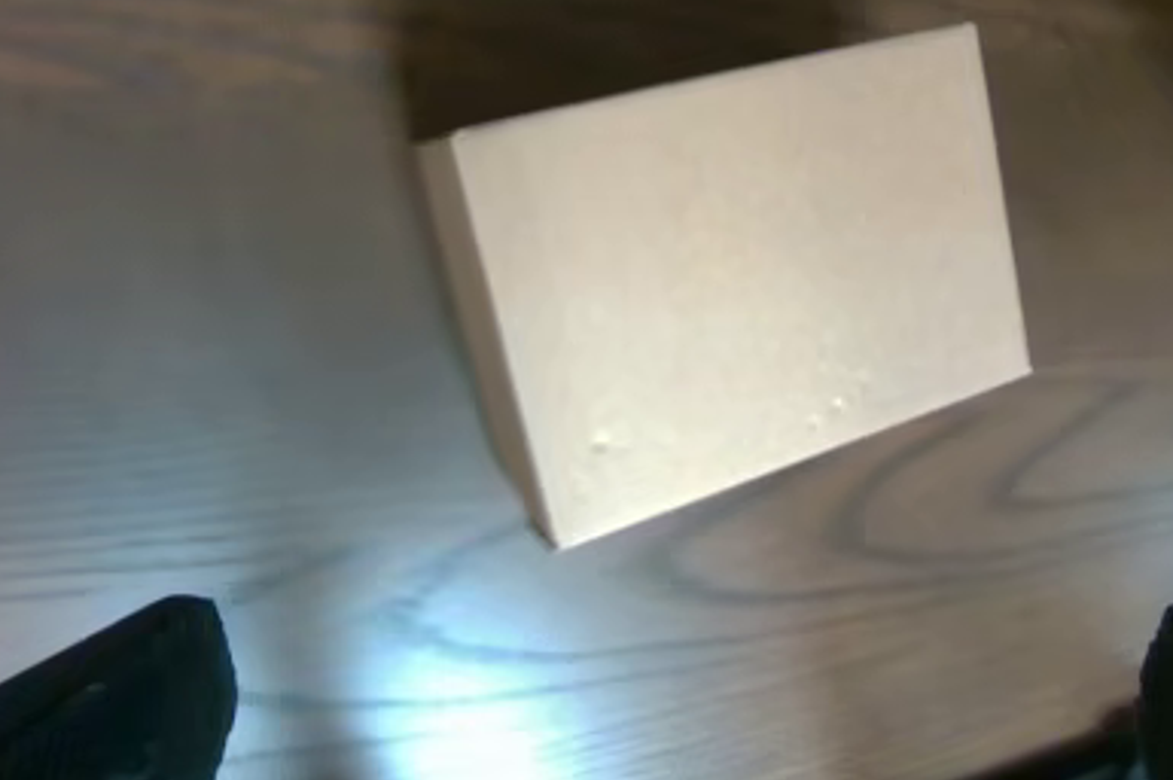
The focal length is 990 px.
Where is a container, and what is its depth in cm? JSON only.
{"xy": [732, 278], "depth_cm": 32.9}
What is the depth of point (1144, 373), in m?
0.554
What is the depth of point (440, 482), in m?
0.403
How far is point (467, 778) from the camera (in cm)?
42.1
